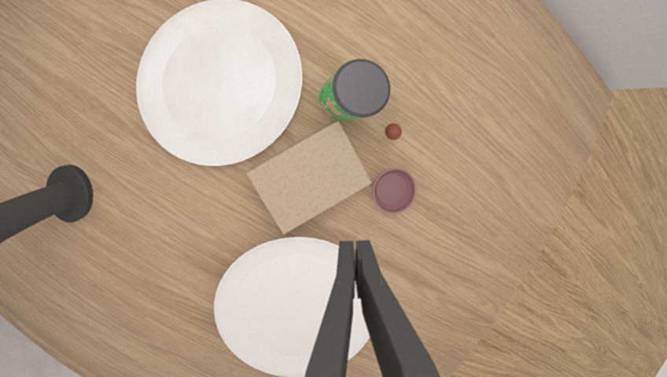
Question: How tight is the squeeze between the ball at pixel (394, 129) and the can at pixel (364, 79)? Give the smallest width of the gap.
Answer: 4.3 cm.

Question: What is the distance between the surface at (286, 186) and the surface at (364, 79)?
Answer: 16.4 cm.

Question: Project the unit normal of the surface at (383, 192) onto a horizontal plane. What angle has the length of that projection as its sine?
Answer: 0 deg.

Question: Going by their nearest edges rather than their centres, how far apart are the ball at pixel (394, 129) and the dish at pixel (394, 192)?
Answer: 4.0 cm.

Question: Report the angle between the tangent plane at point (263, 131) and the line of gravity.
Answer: 70 deg.

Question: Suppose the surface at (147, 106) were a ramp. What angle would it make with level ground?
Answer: 24 deg.

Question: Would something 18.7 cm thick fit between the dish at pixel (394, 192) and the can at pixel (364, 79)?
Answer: No.

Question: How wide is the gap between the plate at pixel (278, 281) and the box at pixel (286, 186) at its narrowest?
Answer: 1.5 cm.

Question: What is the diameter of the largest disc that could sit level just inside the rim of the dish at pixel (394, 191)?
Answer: 6.3 cm.

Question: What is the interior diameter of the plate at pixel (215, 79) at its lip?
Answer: 23.4 cm.

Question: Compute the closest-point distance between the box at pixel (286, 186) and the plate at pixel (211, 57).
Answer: 1.4 cm.

